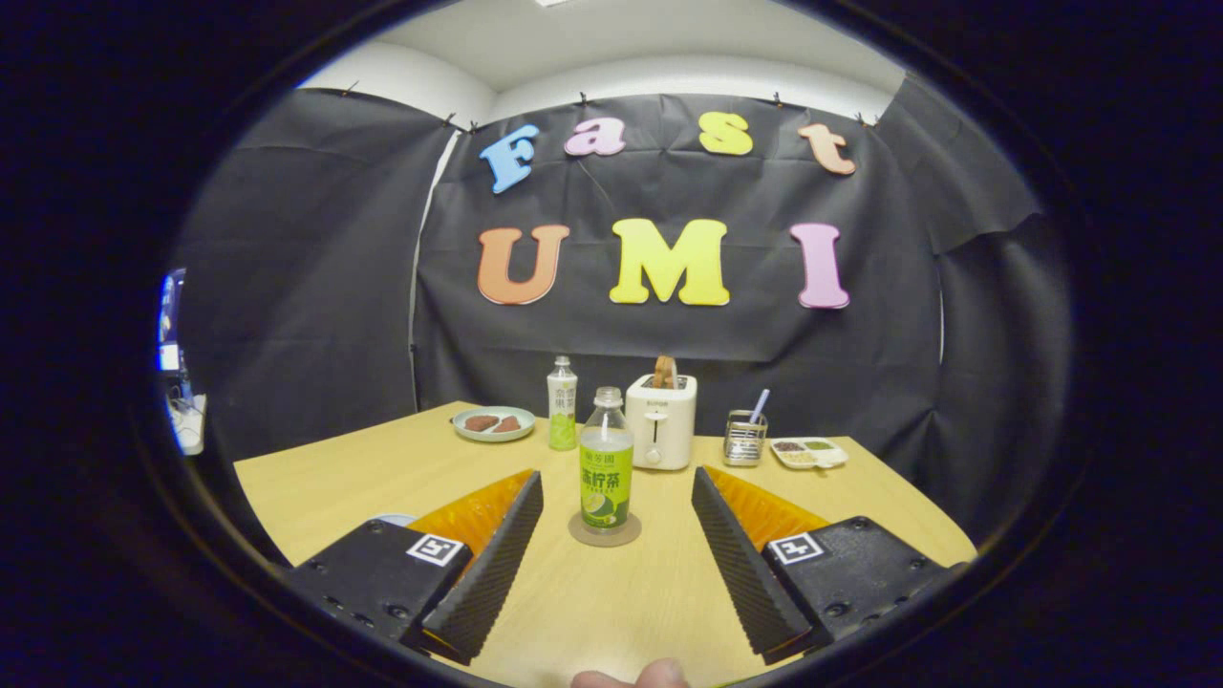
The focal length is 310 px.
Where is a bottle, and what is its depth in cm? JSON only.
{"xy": [606, 470], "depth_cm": 29.3}
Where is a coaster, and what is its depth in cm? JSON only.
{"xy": [607, 539], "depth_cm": 29.4}
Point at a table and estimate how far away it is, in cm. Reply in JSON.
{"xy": [382, 479], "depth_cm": 32.6}
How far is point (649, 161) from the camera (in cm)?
77.2
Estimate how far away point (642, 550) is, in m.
0.274
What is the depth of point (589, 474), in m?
0.299
